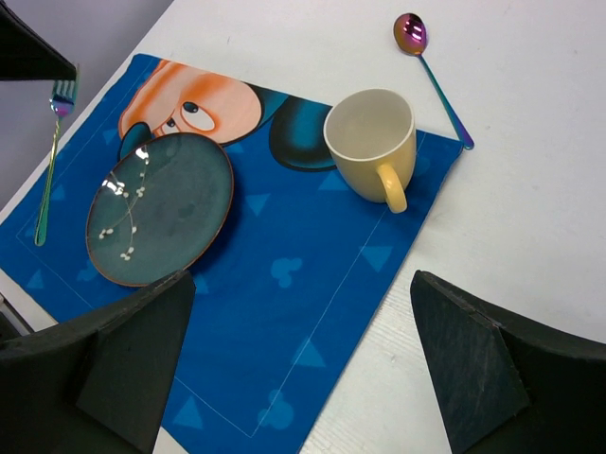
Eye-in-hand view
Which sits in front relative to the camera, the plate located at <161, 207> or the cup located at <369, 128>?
Should be the cup.
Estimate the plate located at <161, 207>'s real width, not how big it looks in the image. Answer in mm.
I'd put it at 212 mm.
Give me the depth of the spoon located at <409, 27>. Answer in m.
That's 0.459 m.
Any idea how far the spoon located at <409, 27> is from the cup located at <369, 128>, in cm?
I get 18.5 cm.
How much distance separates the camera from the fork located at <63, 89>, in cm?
41.2 cm, roughly.
